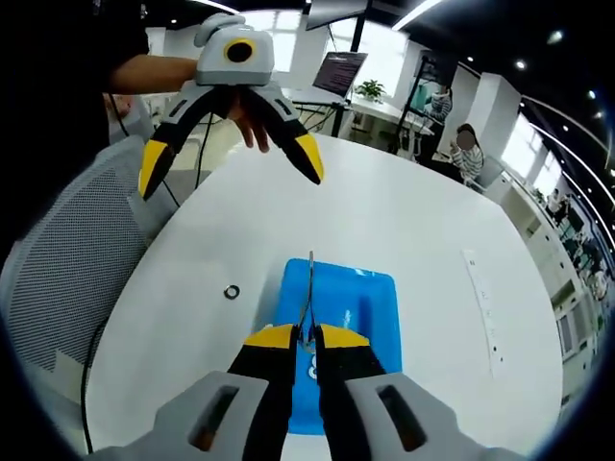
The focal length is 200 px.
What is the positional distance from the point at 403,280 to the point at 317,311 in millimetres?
145

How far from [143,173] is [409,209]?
476 mm

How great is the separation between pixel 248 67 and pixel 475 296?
0.484m

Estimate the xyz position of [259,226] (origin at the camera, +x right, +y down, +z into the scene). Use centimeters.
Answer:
(-7.5, -1.4, 30.8)

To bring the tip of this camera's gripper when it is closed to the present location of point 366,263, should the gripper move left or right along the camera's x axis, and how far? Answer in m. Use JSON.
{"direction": "right", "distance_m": 0.082}

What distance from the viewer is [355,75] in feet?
1.912

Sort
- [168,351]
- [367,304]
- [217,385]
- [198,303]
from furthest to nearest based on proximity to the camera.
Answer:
[367,304], [198,303], [168,351], [217,385]

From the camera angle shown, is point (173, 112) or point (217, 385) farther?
point (173, 112)

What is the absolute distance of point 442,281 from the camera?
29.1 cm

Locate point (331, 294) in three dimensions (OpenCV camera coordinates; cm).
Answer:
(2.7, 7.2, 24.0)

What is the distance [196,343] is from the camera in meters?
0.172

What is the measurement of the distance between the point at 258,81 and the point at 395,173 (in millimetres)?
507

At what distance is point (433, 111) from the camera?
1.360m

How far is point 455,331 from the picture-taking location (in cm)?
22.6

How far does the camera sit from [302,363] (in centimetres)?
18.0

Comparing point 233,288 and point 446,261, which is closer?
point 233,288

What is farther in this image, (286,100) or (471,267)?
(471,267)

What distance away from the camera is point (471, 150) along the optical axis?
1370 millimetres

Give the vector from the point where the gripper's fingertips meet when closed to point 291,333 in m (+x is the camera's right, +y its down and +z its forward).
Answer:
(-0.013, -0.012, -0.032)

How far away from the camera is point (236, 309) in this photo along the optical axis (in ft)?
0.693

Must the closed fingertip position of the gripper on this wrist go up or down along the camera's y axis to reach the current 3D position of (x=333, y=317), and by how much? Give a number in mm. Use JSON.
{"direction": "down", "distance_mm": 35}

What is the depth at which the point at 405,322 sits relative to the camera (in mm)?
233

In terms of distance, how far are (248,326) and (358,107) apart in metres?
2.186

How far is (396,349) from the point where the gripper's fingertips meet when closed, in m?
0.097

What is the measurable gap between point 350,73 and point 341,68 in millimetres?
82

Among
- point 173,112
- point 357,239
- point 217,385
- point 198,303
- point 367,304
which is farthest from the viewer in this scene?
point 357,239

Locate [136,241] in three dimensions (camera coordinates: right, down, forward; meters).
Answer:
(-0.272, 0.010, 0.237)
